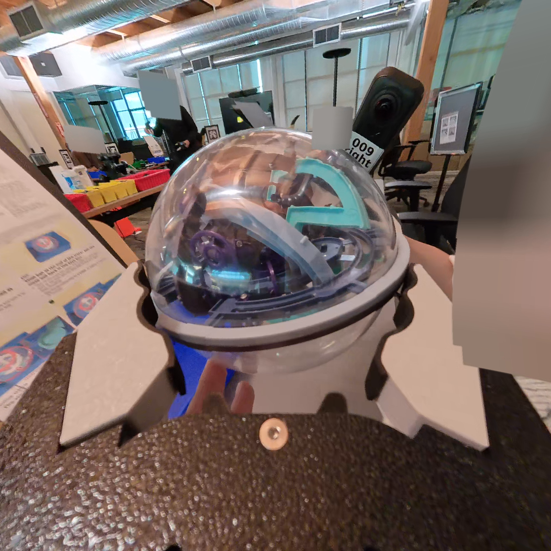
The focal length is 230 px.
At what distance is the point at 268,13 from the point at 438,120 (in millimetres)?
5172

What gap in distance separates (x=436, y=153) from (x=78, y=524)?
190.9 centimetres

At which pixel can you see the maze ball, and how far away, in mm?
[268,238], 105 mm

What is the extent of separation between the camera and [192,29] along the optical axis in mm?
4808

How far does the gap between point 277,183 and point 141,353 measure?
0.312 ft

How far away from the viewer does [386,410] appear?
6.7 cm

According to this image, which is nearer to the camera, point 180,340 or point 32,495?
point 32,495

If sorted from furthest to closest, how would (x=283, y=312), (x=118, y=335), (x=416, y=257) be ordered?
(x=416, y=257) > (x=283, y=312) > (x=118, y=335)

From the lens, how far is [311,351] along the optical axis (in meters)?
0.108

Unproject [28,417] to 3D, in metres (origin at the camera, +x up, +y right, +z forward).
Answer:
(-0.035, -0.060, 0.056)

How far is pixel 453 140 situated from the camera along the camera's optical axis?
1322 millimetres

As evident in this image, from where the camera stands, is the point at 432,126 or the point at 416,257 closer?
the point at 416,257

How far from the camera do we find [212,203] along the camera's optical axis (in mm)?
115

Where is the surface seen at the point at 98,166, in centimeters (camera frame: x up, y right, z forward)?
(102.2, -166.1, 217.0)

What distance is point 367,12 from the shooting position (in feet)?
14.947

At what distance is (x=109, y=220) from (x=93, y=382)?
2.147 metres

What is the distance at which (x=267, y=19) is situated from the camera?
450.8 centimetres

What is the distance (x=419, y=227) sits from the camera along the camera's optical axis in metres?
1.374
